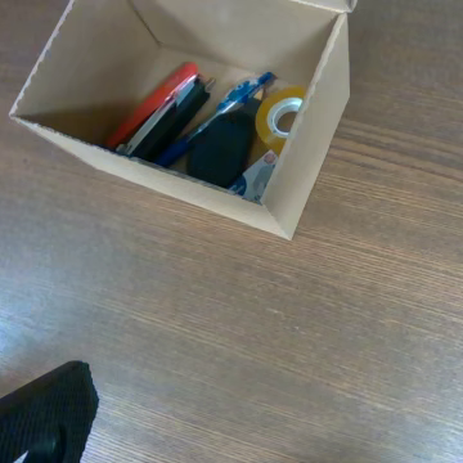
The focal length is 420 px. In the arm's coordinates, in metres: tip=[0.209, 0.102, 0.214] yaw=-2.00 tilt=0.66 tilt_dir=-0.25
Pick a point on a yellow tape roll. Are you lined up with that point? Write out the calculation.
Yellow tape roll: at (282, 103)
Where the gripper would land if lowered vertically: (336, 343)
Gap right in the picture ≈ -0.040 m
Gap up in the picture ≈ 0.189 m
Picture right, in the arm's axes = (cos(yaw), sin(yaw)) = (cos(-2.00), sin(-2.00)) = (-0.416, -0.909)
Picture up, in the arm's axes = (-sin(yaw), cos(yaw)) = (0.909, -0.416)
Move = gap right × picture right + gap up × picture up = -0.040 × (-0.416, -0.909) + 0.189 × (0.909, -0.416) = (0.188, -0.042) m
Target = tip + move = (0.209, 0.102) + (0.188, -0.042) = (0.397, 0.060) m
Distance to move = √(0.188² + (-0.042)²) = 0.193 m
Lined up (within 0.02 m)? 0.193 ≥ 0.02, so no
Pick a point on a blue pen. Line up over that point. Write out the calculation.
Blue pen: at (239, 95)
Where the gripper would land if lowered vertically: (336, 343)
Gap right in the picture ≈ -0.078 m
Gap up in the picture ≈ 0.203 m
Picture right, in the arm's axes = (cos(yaw), sin(yaw)) = (cos(-2.00), sin(-2.00)) = (-0.416, -0.909)
Picture up, in the arm's axes = (-sin(yaw), cos(yaw)) = (0.909, -0.416)
Move = gap right × picture right + gap up × picture up = -0.078 × (-0.416, -0.909) + 0.203 × (0.909, -0.416) = (0.217, -0.014) m
Target = tip + move = (0.209, 0.102) + (0.217, -0.014) = (0.426, 0.088) m
Distance to move = √(0.217² + (-0.014)²) = 0.217 m
Lined up already (within 0.02 m)? 0.217 ≥ 0.02, so no
